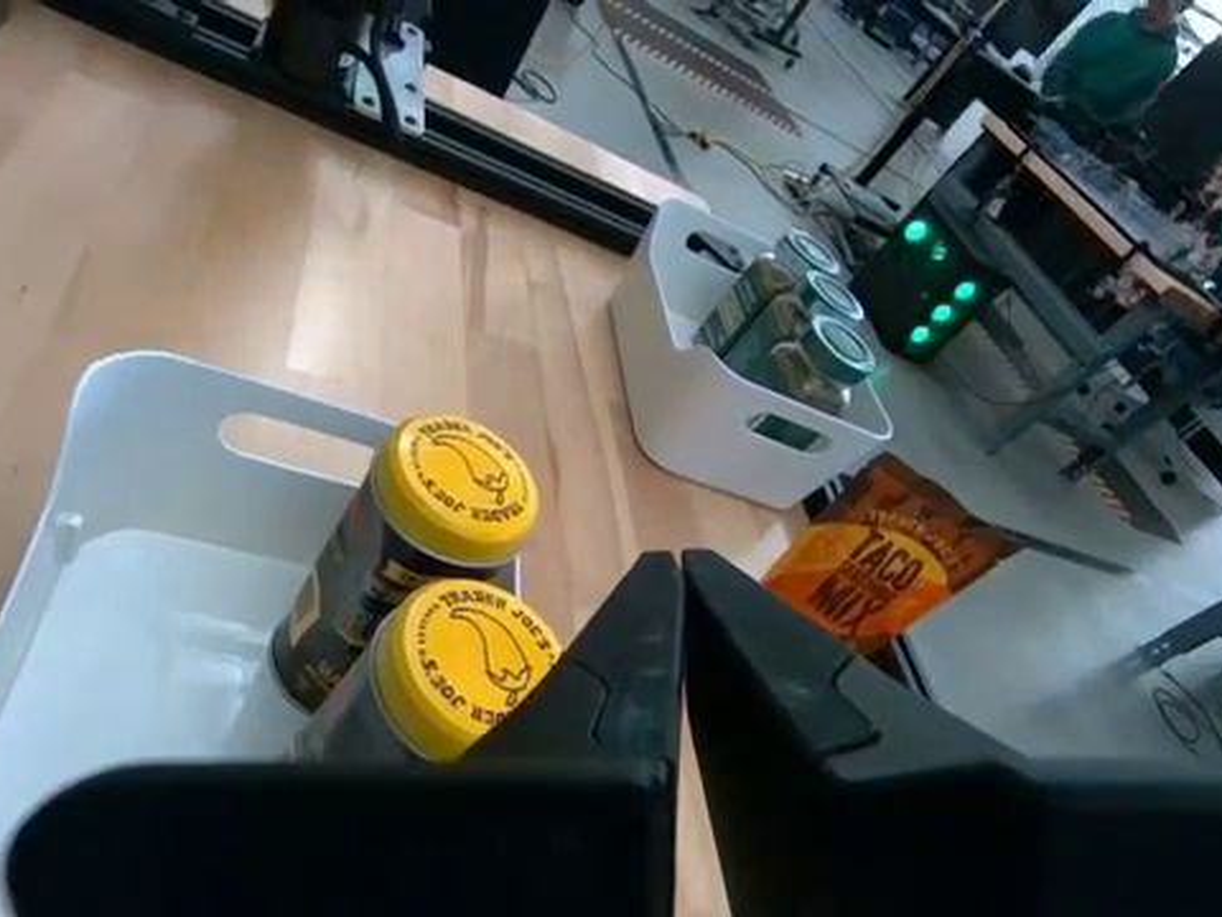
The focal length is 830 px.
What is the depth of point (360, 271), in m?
0.472
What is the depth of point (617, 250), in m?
0.661
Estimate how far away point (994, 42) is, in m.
3.790
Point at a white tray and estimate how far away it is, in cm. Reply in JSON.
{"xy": [693, 403], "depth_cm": 46.1}
